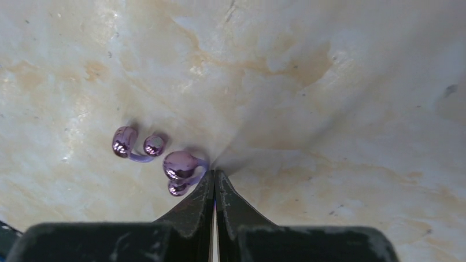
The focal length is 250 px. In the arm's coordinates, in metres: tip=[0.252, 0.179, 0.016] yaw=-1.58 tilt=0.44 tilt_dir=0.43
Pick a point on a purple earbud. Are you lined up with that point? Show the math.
Purple earbud: at (125, 136)
Where the gripper would land: (216, 171)
Gap right in the image: about -0.050 m
Gap up in the image: about 0.025 m
Image right, in the arm's axes = (cos(yaw), sin(yaw)) = (cos(-1.58), sin(-1.58)) = (-0.009, -1.000)
Image up, in the arm's axes = (-sin(yaw), cos(yaw)) = (1.000, -0.009)
Move = gap right * image right + gap up * image up = -0.050 * (-0.009, -1.000) + 0.025 * (1.000, -0.009) = (0.025, 0.050) m
Goal = tip + move = (0.252, 0.179) + (0.025, 0.050) = (0.277, 0.229) m
Length of the move = sqrt(0.025^2 + 0.050^2) = 0.056 m
Lined up (within 0.02 m)? 0.056 >= 0.02, so no
